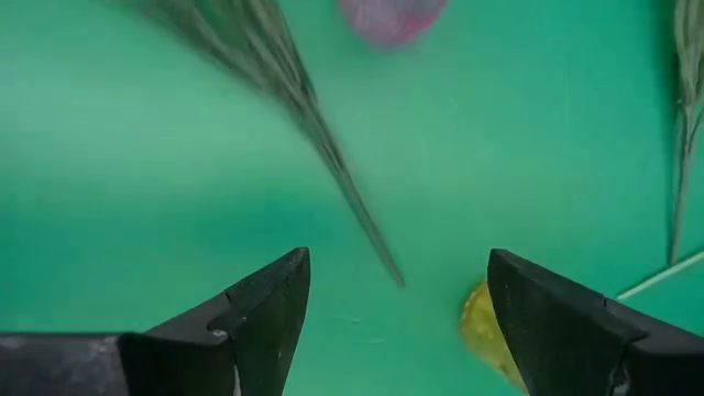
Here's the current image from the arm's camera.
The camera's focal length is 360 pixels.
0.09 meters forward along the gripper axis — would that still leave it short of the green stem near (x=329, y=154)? yes
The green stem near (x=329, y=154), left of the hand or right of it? left
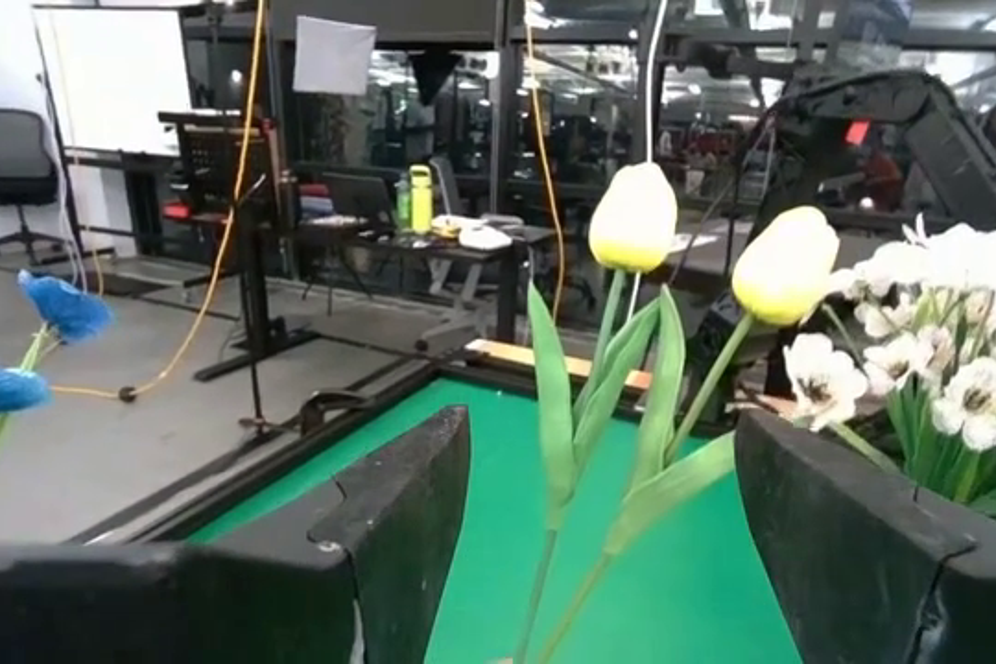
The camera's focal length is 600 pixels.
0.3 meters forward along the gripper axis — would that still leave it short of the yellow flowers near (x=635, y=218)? no
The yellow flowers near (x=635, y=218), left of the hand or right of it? right
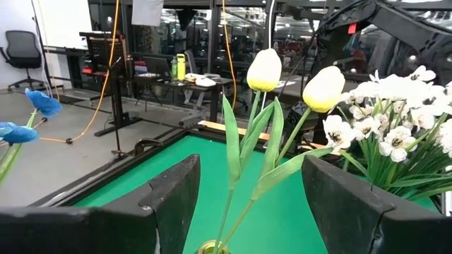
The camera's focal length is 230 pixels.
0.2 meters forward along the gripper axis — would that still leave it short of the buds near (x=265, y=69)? no
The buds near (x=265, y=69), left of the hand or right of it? right
